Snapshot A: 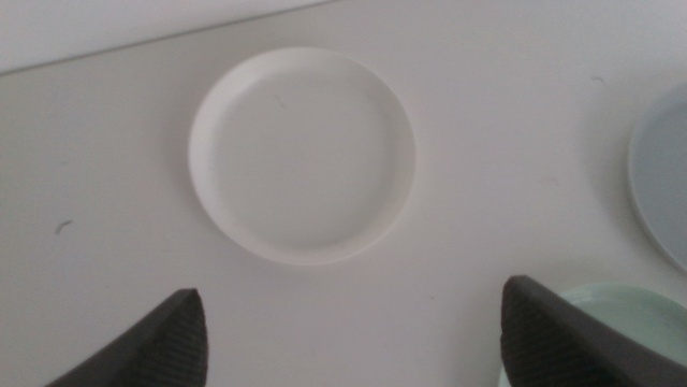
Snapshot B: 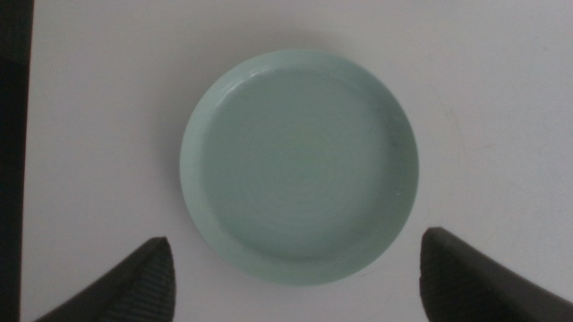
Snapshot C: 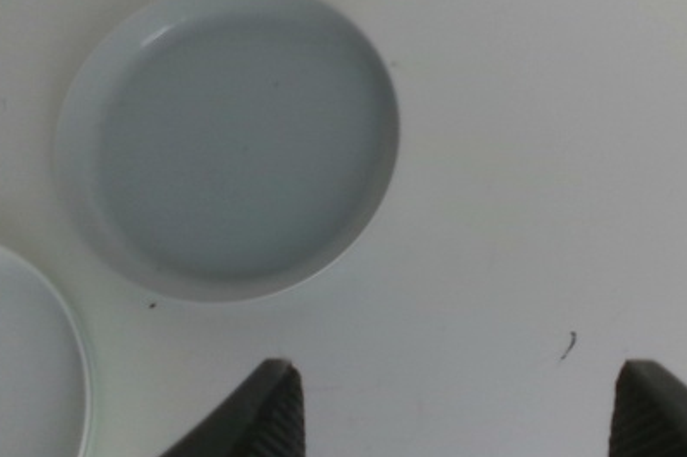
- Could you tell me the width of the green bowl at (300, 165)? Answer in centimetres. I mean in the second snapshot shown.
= 18.8
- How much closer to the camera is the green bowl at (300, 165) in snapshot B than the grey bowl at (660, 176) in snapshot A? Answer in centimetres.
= 8.3
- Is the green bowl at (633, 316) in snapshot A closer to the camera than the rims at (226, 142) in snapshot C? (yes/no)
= yes
